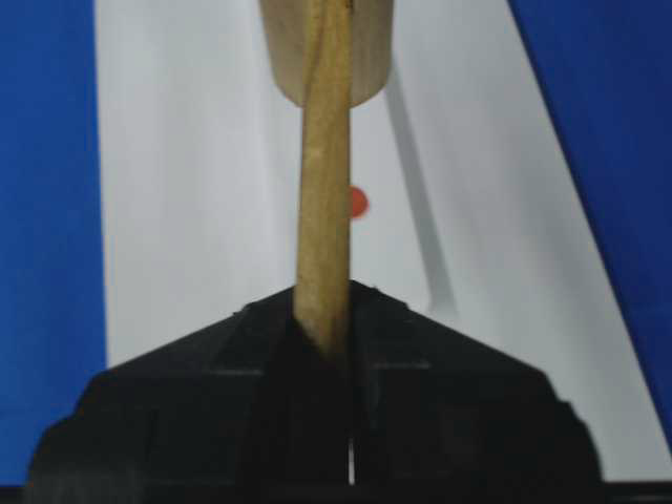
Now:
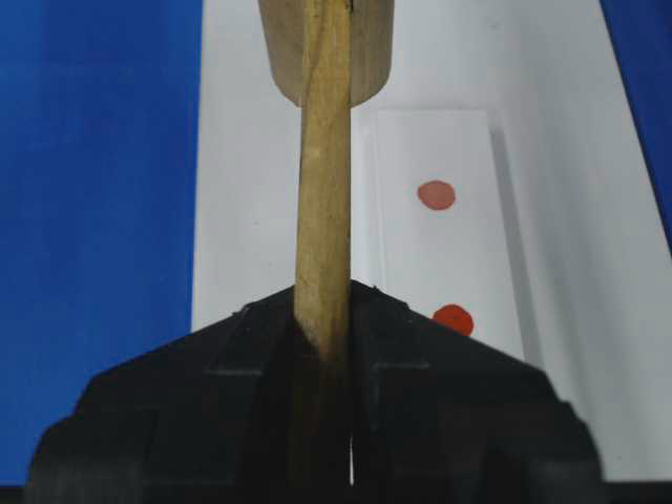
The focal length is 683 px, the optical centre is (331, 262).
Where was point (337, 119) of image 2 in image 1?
moved
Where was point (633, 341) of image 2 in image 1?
[494, 114]
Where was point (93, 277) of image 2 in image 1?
[15, 109]
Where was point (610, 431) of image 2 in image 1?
[476, 183]
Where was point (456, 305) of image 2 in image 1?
hidden
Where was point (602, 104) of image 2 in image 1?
out of view
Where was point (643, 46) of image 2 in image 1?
out of view
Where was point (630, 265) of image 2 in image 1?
[489, 57]
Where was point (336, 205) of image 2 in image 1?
moved
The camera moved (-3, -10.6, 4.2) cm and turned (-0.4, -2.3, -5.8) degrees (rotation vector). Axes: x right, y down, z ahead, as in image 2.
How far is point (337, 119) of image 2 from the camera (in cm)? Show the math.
Same point in image 1: it moved, so can't triangulate
Depth by eye: about 13.8 cm
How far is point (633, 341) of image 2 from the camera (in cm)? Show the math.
Same point in image 1: (494, 114)
Lens distortion: small
Without the rotation = (494, 114) rotated by (0.4, 2.3, 5.8) degrees = (538, 126)
Shift in y = 126 - 341 = -215 px
Pixels from centre = 126 - 262 = -136 px
Depth = (focal length * move down - pixels from centre * move ahead) / shift = (683 * (-10.6) - (-136) * 4.2) / (-215) = (-7239.8 - (-571.2)) / (-215) = -6668.6 / (-215) = 31.0 cm
